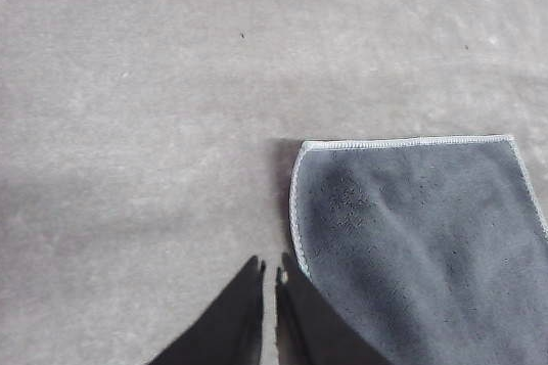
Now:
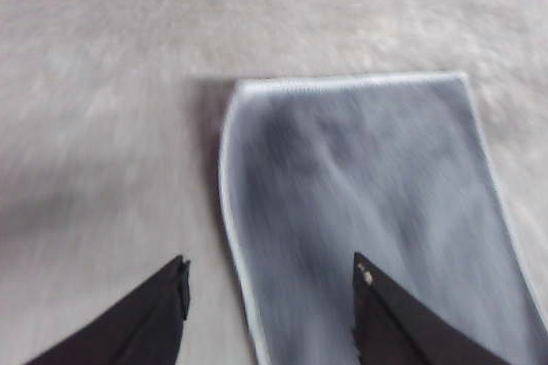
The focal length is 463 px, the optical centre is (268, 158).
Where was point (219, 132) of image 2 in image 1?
[290, 177]
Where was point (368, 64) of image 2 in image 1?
[418, 129]
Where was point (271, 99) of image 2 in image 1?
[332, 154]
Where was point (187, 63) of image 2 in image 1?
[269, 129]
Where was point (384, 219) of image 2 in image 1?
[431, 254]
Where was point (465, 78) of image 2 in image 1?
[514, 140]
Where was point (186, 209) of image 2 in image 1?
[265, 231]
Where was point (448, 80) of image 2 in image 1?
[496, 141]
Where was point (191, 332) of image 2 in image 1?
[267, 320]
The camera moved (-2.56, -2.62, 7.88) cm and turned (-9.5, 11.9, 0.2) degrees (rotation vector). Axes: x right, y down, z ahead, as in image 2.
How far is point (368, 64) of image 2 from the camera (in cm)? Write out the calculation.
Same point in image 1: (418, 129)
Lens distortion: small
With the camera's turn undone = (418, 129) rotated by (9.5, -11.9, -0.2) degrees = (319, 53)
Shift in x = 319 - 368 = -49 px
Pixels from centre = 319 - 268 = 51 px
Depth = (focal length * move right - pixels from centre * move ahead) / shift = (463 * (-2.56) - 51 * 7.88) / (-49) = (-1185.28 - 401.88) / (-49) = -1587.16 / (-49) = 32.4 cm
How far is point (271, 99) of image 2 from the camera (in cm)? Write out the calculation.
Same point in image 1: (332, 154)
Lens distortion: small
With the camera's turn undone = (332, 154) rotated by (9.5, -11.9, -0.2) degrees = (235, 76)
Shift in x = 235 - 271 = -36 px
Pixels from centre = 235 - 268 = -33 px
Depth = (focal length * move right - pixels from centre * move ahead) / shift = (463 * (-2.56) - (-33) * 7.88) / (-36) = (-1185.28 - (-260.04)) / (-36) = -925.24 / (-36) = 25.7 cm
